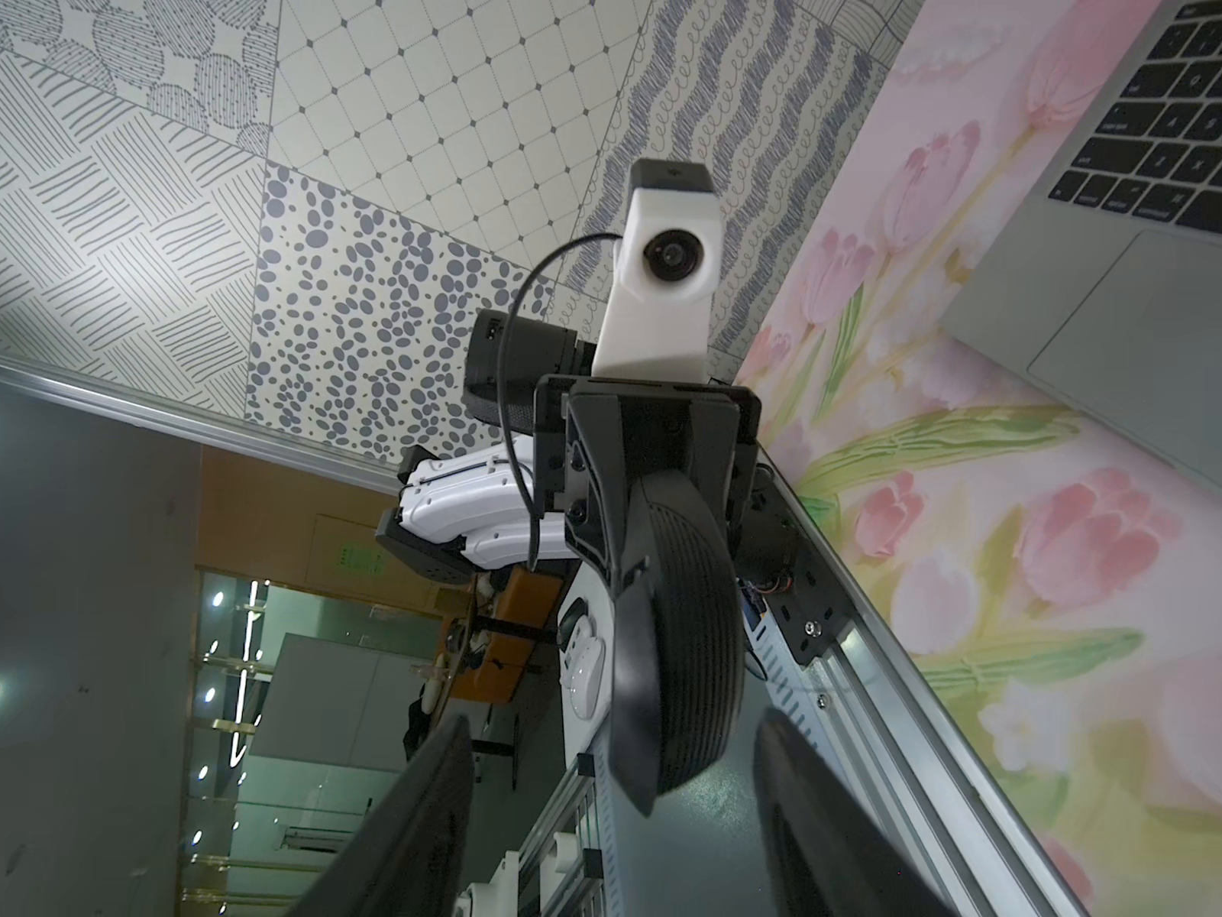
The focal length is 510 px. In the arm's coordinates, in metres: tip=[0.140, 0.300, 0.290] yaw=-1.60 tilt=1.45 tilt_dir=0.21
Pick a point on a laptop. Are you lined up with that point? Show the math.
Laptop: pixel (1158, 288)
Where the gripper would land if lowered straight down: right of the picture
Gap right in the picture: about 0.106 m (measured in the arm's xy plane; from this camera angle, the point appears left of the landing spot)
Gap up in the picture: about 0.216 m
Picture right, in the arm's axes = (cos(yaw), sin(yaw)) = (cos(-1.60), sin(-1.60)) = (-0.029, -1.000)
Picture up, in the arm's axes = (-sin(yaw), cos(yaw)) = (1.000, -0.029)
Move = gap right * picture right + gap up * picture up = 0.106 * (-0.029, -1.000) + 0.216 * (1.000, -0.029) = (0.213, -0.112) m
New position = tip + move = (0.140, 0.300) + (0.213, -0.112) = (0.353, 0.188) m
Distance to move = sqrt(0.213^2 + (-0.112)^2) = 0.241 m
Lined up (within 0.02 m)? 0.241 >= 0.02, so no
